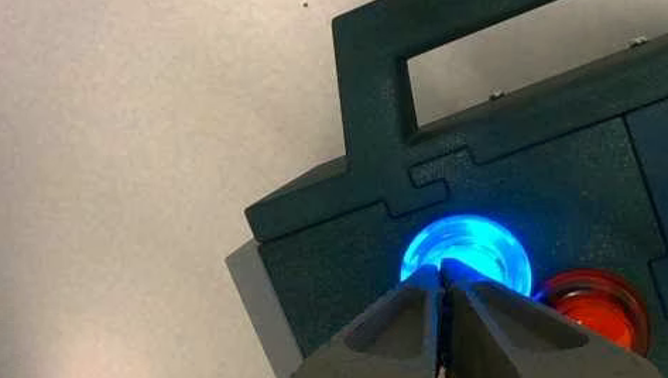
**Question:** Find the distance between pixel [3, 88] and the camera. Tell me briefly.
**Answer:** Close to 0.272 m.

**Question:** Distance of the lit blue button from the lens? Tell me briefly.
**Answer:** Somewhere near 0.142 m.

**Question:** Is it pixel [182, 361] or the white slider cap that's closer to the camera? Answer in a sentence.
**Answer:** I'd need a view that shows the white slider cap, and this one doesn't.

**Question:** depth from camera for the red button
Tell me briefly.
**Answer:** Somewhere near 0.139 m.

**Question:** So is the dark handle at [602, 9] further from the camera than 0.3 m, would you say?
**Answer:** No.

